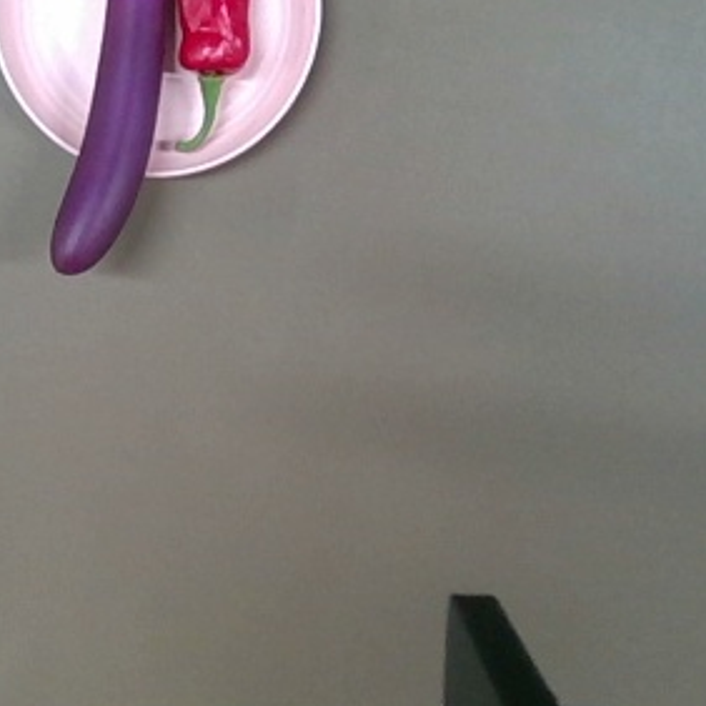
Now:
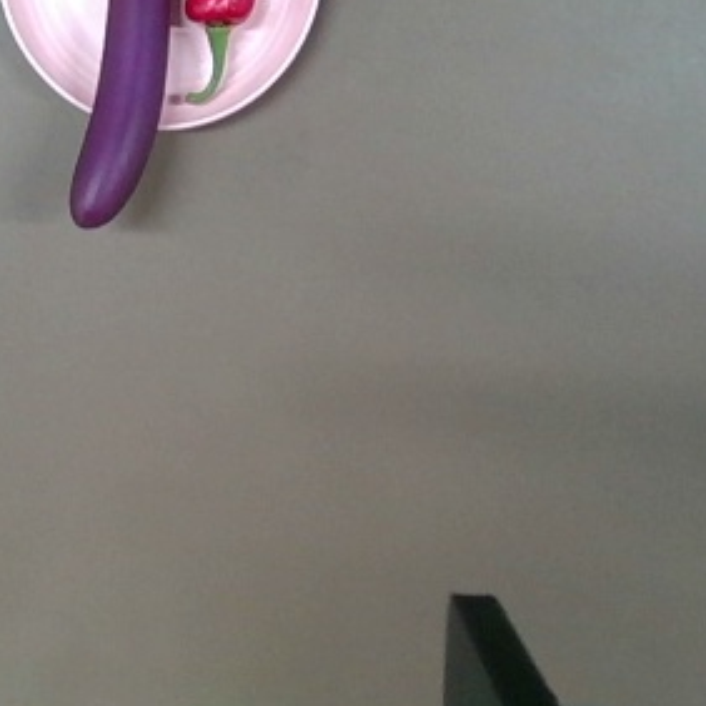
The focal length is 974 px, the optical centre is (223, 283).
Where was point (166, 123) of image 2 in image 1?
[153, 170]
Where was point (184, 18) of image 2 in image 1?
[177, 65]
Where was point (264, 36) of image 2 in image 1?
[257, 86]
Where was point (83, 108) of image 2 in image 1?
[70, 151]
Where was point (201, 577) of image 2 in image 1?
[165, 629]
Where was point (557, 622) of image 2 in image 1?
hidden
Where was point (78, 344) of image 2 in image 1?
[52, 387]
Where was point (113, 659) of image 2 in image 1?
out of view
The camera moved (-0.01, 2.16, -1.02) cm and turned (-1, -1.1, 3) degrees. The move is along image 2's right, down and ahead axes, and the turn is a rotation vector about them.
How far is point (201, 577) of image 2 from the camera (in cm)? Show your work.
Same point in image 1: (165, 629)
Lens distortion: small
With the camera's turn undone = (165, 629) rotated by (1, 1.1, -3) degrees = (202, 612)
Disparity in y = 612 − 577 = 35 px
Pixels from centre = 612 − 283 = 329 px
Depth = (focal length × move down − pixels from centre × move ahead) / disparity = (974 × 2.16 − 329 × (-1.02)) / 35 = (2103.84 − (-335.58)) / 35 = 2439.42 / 35 = 69.7 cm
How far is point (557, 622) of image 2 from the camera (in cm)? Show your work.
Same point in image 1: hidden, so can't triangulate
Depth ≈ 69.8 cm
